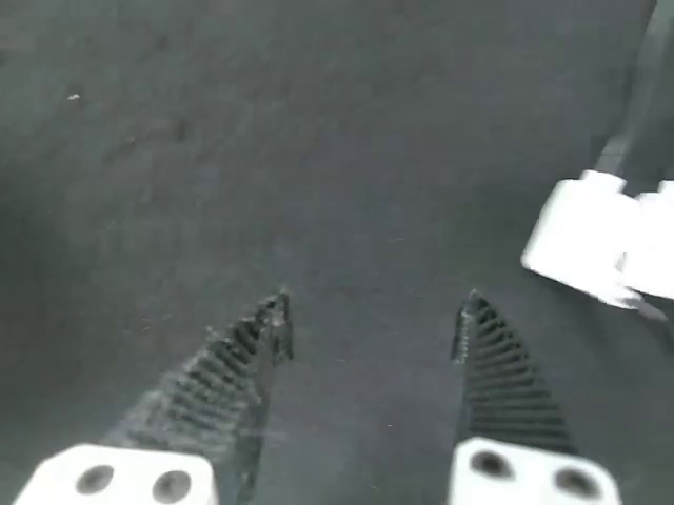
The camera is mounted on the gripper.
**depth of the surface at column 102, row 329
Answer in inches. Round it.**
9 in.

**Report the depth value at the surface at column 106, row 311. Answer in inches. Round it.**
9 in.

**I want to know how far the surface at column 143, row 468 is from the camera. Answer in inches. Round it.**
3 in.

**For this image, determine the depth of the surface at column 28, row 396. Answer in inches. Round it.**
9 in.

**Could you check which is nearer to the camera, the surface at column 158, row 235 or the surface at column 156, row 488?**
The surface at column 156, row 488.

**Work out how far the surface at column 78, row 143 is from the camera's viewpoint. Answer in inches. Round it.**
9 in.

